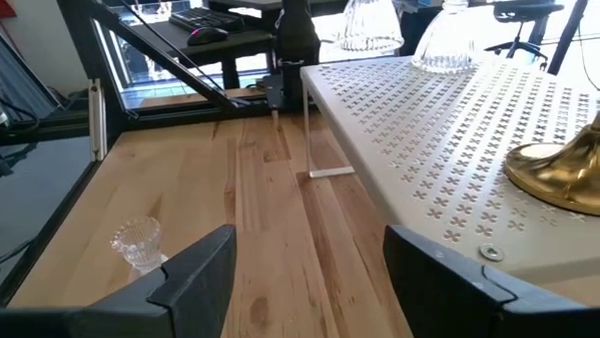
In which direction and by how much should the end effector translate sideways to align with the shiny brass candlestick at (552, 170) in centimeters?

Right: 13.3 cm.

